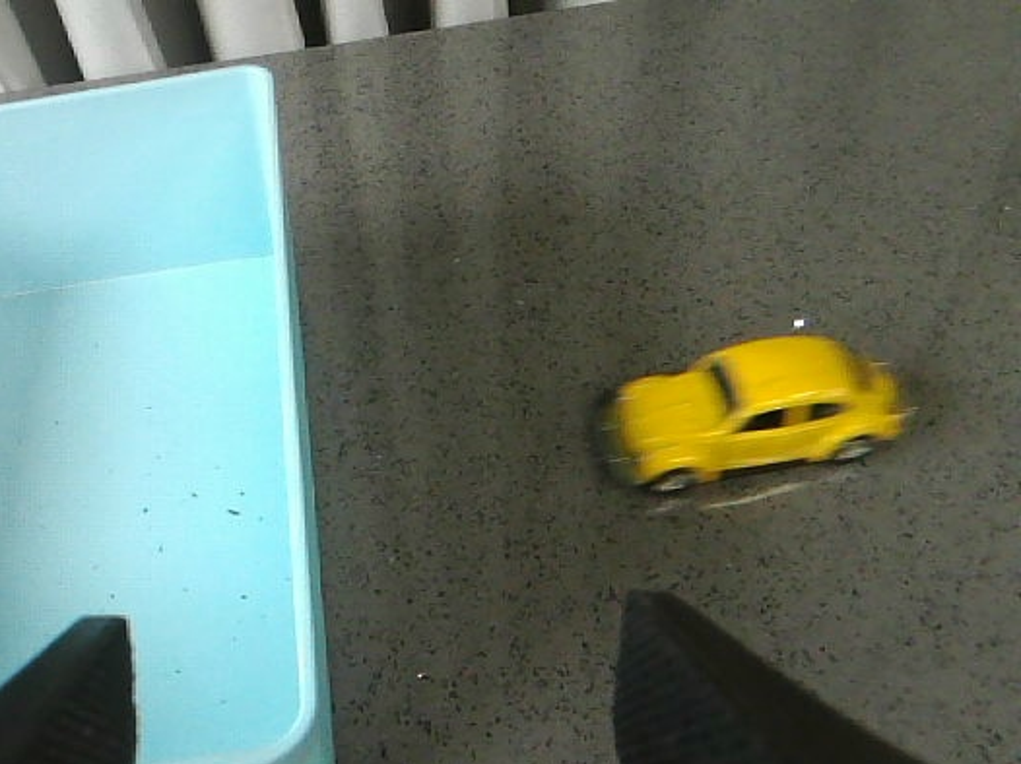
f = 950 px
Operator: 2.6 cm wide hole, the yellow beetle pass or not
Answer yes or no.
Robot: No.
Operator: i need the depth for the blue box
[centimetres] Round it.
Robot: 45 cm.
